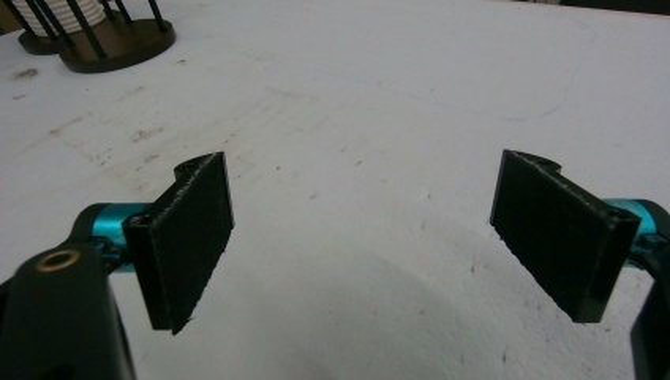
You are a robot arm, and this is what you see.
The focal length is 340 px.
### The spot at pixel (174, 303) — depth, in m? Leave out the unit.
0.070

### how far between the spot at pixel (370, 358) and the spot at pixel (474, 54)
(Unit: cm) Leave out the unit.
24.0

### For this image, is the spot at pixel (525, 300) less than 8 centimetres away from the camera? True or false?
false

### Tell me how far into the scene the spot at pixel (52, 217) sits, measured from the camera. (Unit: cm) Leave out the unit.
18.0

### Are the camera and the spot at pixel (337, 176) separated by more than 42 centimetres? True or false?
false

